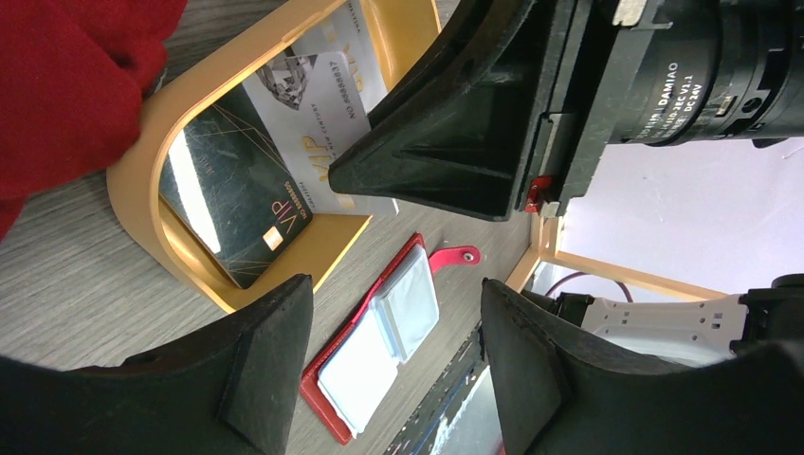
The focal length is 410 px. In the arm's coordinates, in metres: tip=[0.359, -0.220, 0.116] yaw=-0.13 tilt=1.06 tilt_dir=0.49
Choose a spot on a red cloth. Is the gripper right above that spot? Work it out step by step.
Red cloth: pixel (82, 56)
Going straight down, the gripper lands at: (250, 233)
Gap right in the picture: about -0.056 m
Gap up in the picture: about 0.075 m
Picture right, in the arm's axes = (cos(yaw), sin(yaw)) = (cos(-0.13), sin(-0.13)) = (0.992, -0.130)
Picture up, in the arm's axes = (-sin(yaw), cos(yaw)) = (0.130, 0.992)
Move = gap right * picture right + gap up * picture up = -0.056 * (0.992, -0.130) + 0.075 * (0.130, 0.992) = (-0.046, 0.082) m
Target = tip + move = (0.359, -0.220) + (-0.046, 0.082) = (0.313, -0.138) m
Length of the move = sqrt((-0.046)^2 + 0.082^2) = 0.094 m
Lined up (within 0.02 m)? 0.094 >= 0.02, so no
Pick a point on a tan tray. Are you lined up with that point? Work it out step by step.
Tan tray: pixel (403, 19)
Going straight down, the gripper lands at: (250, 233)
Gap right in the picture: about 0.105 m
Gap up in the picture: about 0.101 m
Picture right, in the arm's axes = (cos(yaw), sin(yaw)) = (cos(-0.13), sin(-0.13)) = (0.992, -0.130)
Picture up, in the arm's axes = (-sin(yaw), cos(yaw)) = (0.130, 0.992)
Move = gap right * picture right + gap up * picture up = 0.105 * (0.992, -0.130) + 0.101 * (0.130, 0.992) = (0.117, 0.087) m
Target = tip + move = (0.359, -0.220) + (0.117, 0.087) = (0.476, -0.133) m
Length of the move = sqrt(0.117^2 + 0.087^2) = 0.146 m
Lined up (within 0.02 m)? 0.146 >= 0.02, so no
